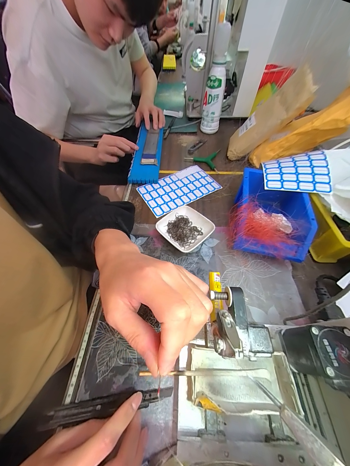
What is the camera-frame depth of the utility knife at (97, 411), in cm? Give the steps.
Edges: (42, 421), (172, 390)
True size across the line of sight ≈ 16.6 cm
Size in the image = sqrt((172 - 42)^2 + (421 - 390)^2) = 134 px
Focal length ≈ 170 px
Depth = focal length * true size / size in the image = 170 * 16.6 / 134 = 21.1 cm
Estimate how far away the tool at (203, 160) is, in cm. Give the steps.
Edges: (184, 159), (213, 163)
True size across the line of sight ≈ 9.3 cm
Size in the image = sqrt((213 - 184)^2 + (163 - 159)^2) = 29 px
Depth = focal length * true size / size in the image = 170 * 9.3 / 29 = 54.5 cm
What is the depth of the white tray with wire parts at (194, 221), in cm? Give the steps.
Edges: (169, 212), (201, 243)
True size across the line of sight ≈ 9.6 cm
Size in the image = sqrt((201 - 169)^2 + (243 - 212)^2) = 45 px
Depth = focal length * true size / size in the image = 170 * 9.6 / 45 = 36.3 cm
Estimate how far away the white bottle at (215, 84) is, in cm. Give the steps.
Edges: (226, 21), (207, 134)
True size across the line of sight ≈ 37.6 cm
Size in the image = sqrt((226 - 207)^2 + (134 - 21)^2) = 115 px
Depth = focal length * true size / size in the image = 170 * 37.6 / 115 = 55.6 cm
